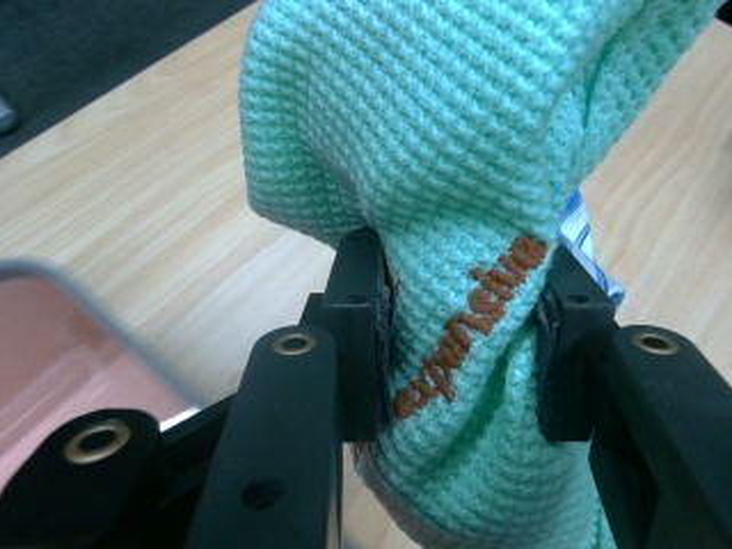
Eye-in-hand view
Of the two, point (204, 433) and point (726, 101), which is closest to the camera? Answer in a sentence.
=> Of point (726, 101) and point (204, 433), the one nearer the lens is point (204, 433).
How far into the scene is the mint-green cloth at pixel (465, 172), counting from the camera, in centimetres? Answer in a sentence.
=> The z-distance from the camera to the mint-green cloth at pixel (465, 172) is 7.7 centimetres.
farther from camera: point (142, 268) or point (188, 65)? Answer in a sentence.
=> Comparing point (188, 65) and point (142, 268), the more distant object is point (188, 65).
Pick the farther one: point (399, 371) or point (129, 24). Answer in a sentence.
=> Of point (399, 371) and point (129, 24), the one with the larger depth is point (129, 24).
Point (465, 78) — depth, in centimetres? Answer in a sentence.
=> Along the camera's viewing axis, point (465, 78) is 7.3 centimetres out.
